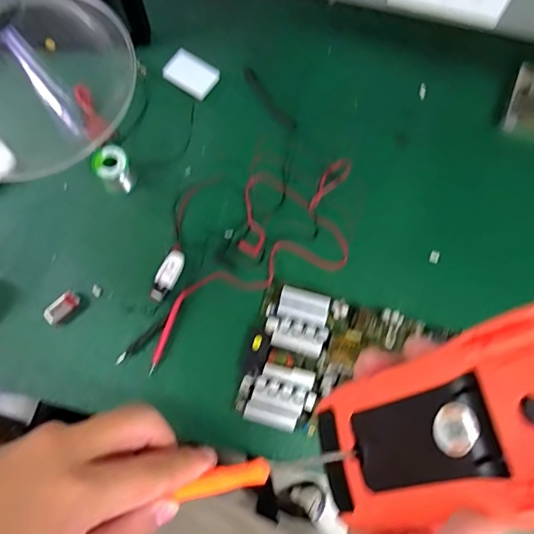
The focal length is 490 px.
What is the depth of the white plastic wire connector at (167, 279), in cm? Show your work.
Endpoints: (180, 251), (155, 301)
True span: about 8.5 cm
Span in pixels = sqrt((180 - 155)^2 + (301 - 251)^2) = 56 px
Depth = focal length * true span / span in pixels = 490 * 8.5 / 56 = 74.4 cm
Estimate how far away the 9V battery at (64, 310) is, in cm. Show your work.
Endpoints: (46, 321), (78, 295)
True span: about 6.1 cm
Span in pixels = sqrt((78 - 46)^2 + (321 - 295)^2) = 41 px
Depth = focal length * true span / span in pixels = 490 * 6.1 / 41 = 72.9 cm
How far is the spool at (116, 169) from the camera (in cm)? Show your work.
Endpoints: (98, 149), (130, 191)
True span: about 8.4 cm
Span in pixels = sqrt((130 - 98)^2 + (191 - 149)^2) = 53 px
Depth = focal length * true span / span in pixels = 490 * 8.4 / 53 = 77.7 cm
